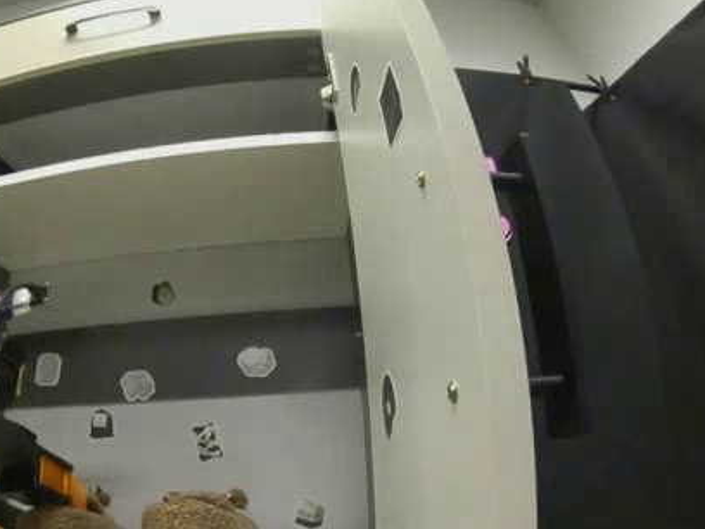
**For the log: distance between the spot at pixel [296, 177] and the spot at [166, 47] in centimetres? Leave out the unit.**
22

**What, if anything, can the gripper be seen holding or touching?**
Nothing can clearly be seen in its grip, though the view of the gripper is mostly cut off.

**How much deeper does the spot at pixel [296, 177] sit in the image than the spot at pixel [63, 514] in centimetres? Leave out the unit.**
25

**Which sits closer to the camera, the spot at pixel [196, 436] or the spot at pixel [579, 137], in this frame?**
spot at pixel [196, 436]

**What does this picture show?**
It shows a pale cabinet-like piece of furniture with stickers on its surfaces, fuzzy brown objects at the bottom, and black panels or fabric on the right.

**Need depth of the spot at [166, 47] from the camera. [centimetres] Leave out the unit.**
53

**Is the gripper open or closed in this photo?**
It isn't possible to tell, because only a small part of what may be the gripper shows at the left edge.

